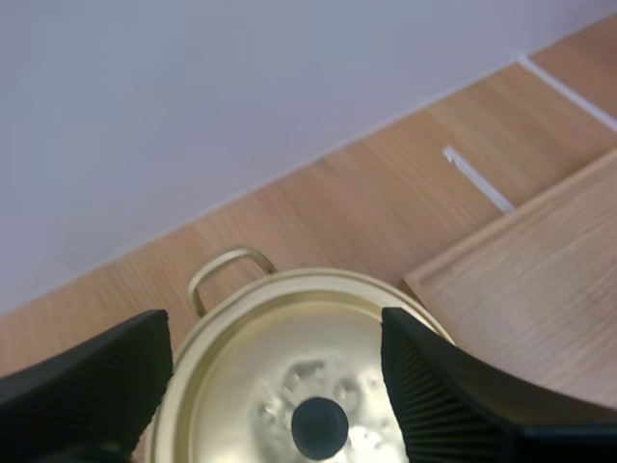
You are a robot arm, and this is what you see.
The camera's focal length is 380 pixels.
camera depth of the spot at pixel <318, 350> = 20.8 cm
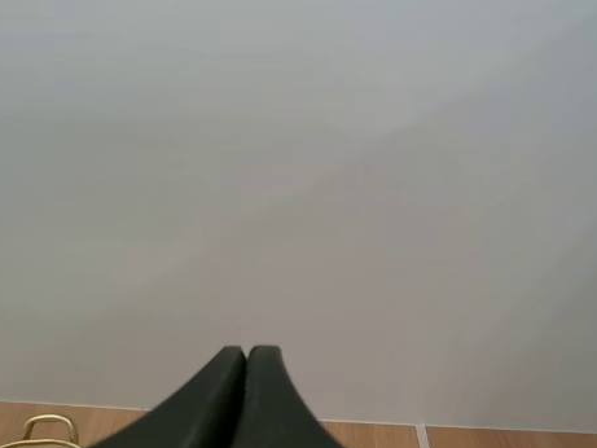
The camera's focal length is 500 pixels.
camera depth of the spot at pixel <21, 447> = 48.4 cm
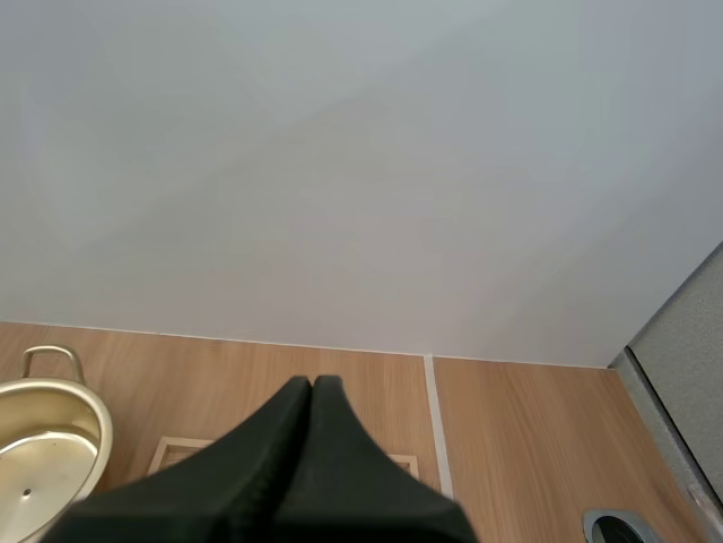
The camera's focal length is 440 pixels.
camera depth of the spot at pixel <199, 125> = 36.5 cm
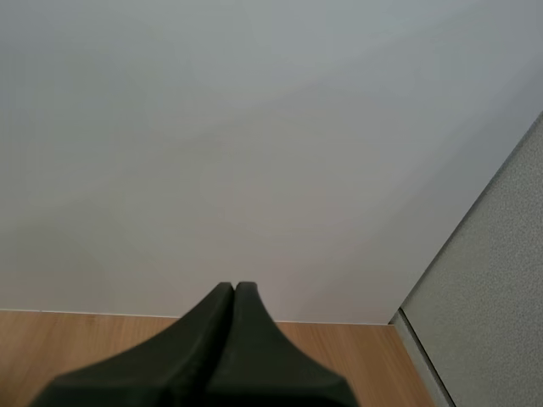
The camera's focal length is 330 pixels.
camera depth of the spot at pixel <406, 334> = 60.6 cm
